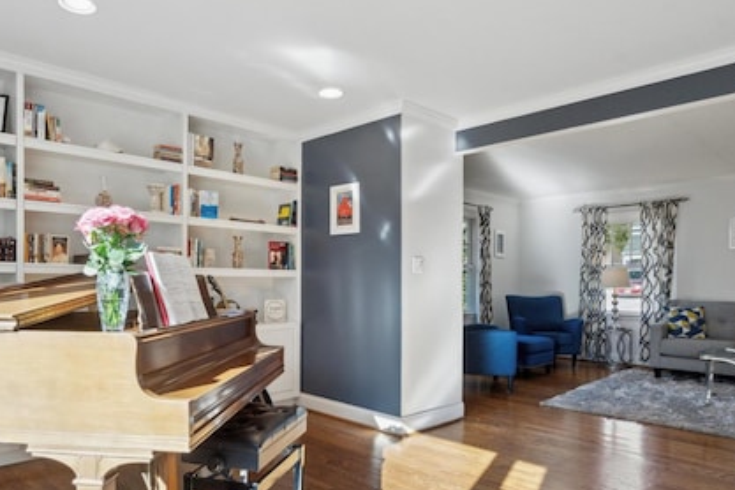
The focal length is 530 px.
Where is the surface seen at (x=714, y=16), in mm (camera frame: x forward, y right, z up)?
(2910, 1687, 1109)

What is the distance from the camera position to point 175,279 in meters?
2.15

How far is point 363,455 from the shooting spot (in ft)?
11.0

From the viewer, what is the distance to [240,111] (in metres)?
4.16

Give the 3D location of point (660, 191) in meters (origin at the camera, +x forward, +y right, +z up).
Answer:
(7.35, 3.72, 0.66)

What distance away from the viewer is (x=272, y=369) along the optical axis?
2415 mm

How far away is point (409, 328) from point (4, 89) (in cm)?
317

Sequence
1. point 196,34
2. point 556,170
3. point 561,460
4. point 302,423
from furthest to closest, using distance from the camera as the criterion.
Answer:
point 556,170 > point 561,460 > point 196,34 > point 302,423

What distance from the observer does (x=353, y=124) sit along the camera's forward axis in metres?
4.36

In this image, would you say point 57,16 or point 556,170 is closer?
point 57,16

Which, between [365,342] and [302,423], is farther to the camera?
[365,342]

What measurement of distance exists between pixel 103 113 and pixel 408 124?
2236 mm

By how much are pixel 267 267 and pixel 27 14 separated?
263cm

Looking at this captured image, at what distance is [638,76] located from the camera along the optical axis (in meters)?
3.63

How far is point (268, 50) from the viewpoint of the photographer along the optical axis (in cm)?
310

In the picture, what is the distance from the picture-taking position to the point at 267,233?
4.77 m

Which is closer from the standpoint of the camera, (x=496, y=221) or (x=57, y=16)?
(x=57, y=16)

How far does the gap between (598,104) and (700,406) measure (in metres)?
2.95

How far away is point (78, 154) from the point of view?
329cm

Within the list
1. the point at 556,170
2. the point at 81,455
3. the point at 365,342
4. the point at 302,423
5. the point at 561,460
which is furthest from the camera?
the point at 556,170

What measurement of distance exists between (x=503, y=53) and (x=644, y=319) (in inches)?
207

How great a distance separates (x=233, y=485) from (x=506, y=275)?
21.9ft

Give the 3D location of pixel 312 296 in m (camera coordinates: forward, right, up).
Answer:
(4.57, -0.49, -0.46)
